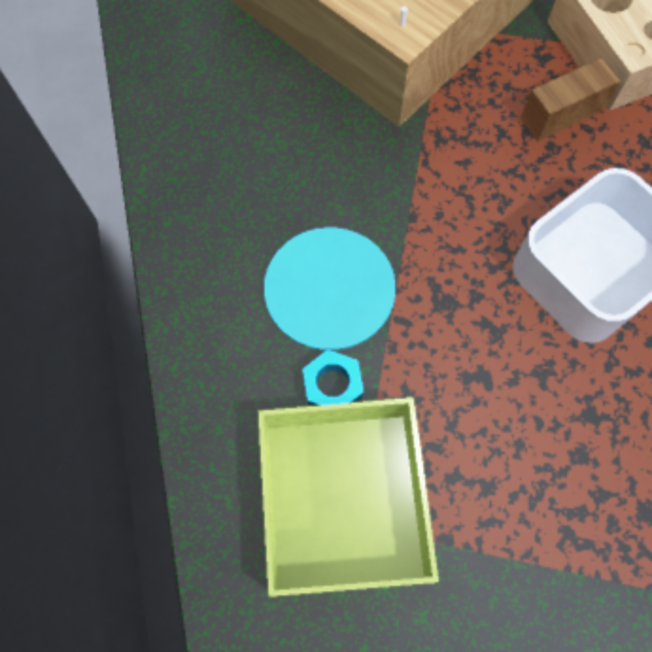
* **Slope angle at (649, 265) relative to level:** 0 deg
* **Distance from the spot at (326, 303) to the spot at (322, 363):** 0.05 m
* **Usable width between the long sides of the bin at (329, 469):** 0.09 m
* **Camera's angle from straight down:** 19 deg
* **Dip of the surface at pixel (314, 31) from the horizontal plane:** 90 deg
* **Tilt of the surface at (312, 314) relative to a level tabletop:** 0 deg
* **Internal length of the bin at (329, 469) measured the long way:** 0.11 m
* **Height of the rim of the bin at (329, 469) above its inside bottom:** 0.04 m
